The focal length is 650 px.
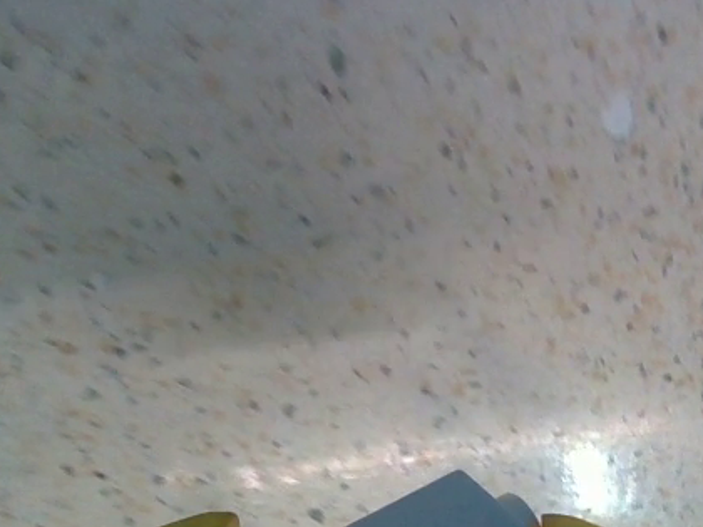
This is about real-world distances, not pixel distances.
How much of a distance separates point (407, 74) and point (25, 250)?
0.088 meters

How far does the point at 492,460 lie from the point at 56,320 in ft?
0.351

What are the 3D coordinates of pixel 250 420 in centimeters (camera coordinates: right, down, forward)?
(-2.3, 3.7, 15.0)

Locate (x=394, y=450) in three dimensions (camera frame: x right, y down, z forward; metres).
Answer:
(0.010, 0.046, 0.155)

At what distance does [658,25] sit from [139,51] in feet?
0.359

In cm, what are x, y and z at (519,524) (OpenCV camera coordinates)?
(2.2, 3.4, 8.2)

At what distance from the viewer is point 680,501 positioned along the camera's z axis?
0.548 feet

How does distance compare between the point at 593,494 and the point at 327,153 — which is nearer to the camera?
the point at 327,153

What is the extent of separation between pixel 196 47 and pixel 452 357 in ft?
0.285

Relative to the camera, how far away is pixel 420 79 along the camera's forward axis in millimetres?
140

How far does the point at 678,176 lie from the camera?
0.491ft

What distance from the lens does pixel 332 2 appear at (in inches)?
5.32

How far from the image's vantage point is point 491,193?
0.146m

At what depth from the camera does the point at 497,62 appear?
0.462ft

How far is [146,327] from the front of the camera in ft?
0.471

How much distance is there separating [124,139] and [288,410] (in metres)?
0.069

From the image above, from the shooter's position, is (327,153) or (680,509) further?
(680,509)

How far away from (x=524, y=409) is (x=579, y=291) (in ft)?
0.104

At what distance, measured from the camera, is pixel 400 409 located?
153 millimetres

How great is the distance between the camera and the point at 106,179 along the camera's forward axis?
0.450 feet
